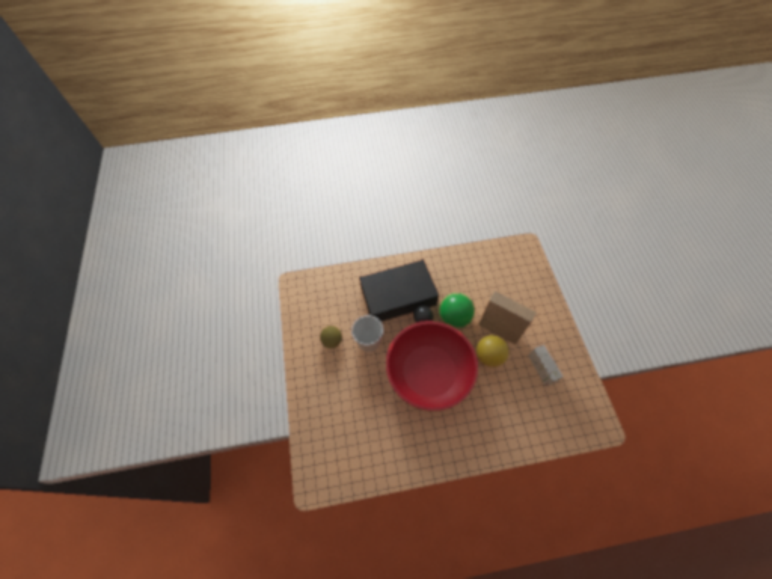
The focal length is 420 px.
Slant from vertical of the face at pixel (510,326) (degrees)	0
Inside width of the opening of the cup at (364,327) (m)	0.053
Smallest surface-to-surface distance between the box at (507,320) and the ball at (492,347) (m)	0.019
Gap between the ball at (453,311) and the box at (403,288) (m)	0.009
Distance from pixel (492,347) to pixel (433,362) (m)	0.111
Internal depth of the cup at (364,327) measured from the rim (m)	0.055
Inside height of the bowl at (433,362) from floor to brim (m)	0.042
